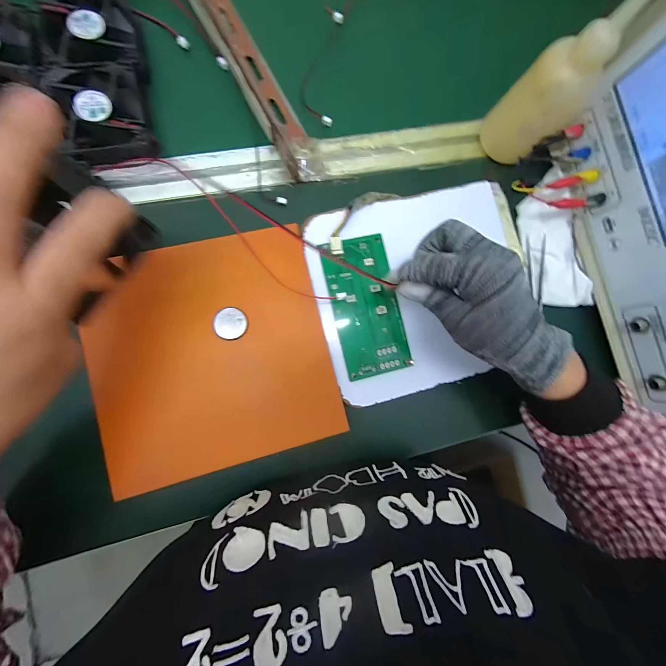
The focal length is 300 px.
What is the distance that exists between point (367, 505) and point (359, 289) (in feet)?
0.60

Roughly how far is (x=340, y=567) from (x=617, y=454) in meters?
0.23

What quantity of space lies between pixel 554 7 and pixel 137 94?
55.0 cm

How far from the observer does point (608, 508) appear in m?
0.25

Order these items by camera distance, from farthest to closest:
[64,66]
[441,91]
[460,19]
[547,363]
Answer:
[441,91]
[460,19]
[64,66]
[547,363]

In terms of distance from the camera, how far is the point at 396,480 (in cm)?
23.4

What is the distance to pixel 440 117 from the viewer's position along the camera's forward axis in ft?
1.69

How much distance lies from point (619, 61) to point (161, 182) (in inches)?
16.66

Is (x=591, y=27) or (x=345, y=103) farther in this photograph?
(x=345, y=103)

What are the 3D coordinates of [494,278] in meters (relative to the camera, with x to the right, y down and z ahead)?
(0.107, -0.036, 0.198)

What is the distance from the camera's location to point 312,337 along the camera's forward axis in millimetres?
285

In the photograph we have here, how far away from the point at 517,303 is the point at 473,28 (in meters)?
0.49

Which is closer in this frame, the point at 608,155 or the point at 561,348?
the point at 561,348

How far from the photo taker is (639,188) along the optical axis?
0.900 ft

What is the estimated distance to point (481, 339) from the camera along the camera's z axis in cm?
21.6

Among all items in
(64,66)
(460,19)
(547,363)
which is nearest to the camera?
(547,363)

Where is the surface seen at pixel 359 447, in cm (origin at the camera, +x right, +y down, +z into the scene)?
(2.6, 11.2, 29.3)

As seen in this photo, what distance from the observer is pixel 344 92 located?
488mm

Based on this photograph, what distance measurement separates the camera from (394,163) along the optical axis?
330mm

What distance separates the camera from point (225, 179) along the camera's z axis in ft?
0.97

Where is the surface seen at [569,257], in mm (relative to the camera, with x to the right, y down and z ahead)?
(259, -83, 327)

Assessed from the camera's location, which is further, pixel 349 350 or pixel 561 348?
pixel 349 350

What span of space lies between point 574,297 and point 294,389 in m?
0.32
